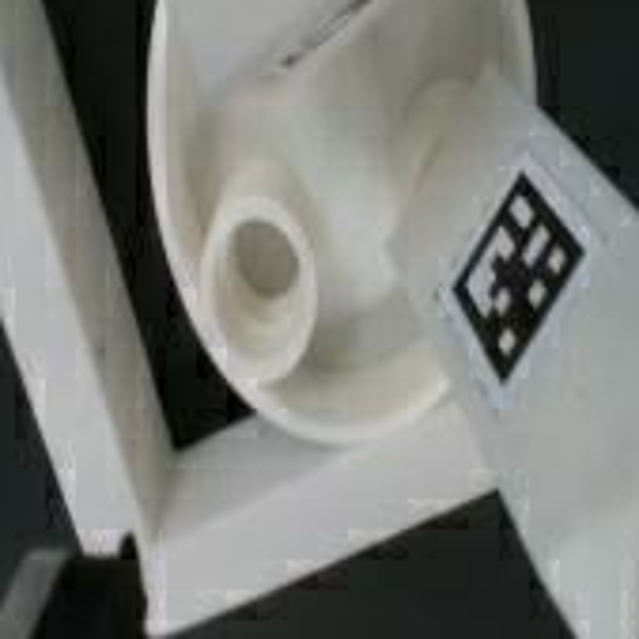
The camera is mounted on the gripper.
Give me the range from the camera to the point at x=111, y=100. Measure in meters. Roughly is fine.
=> About 0.18 meters from the camera.
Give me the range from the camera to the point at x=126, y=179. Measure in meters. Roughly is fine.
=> About 0.19 meters from the camera.
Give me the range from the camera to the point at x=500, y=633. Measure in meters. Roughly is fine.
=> About 0.24 meters from the camera.
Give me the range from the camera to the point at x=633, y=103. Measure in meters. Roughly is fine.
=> About 0.18 meters from the camera.
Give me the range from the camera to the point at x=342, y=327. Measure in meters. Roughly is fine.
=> About 0.19 meters from the camera.
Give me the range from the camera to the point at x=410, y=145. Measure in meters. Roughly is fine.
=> About 0.17 meters from the camera.
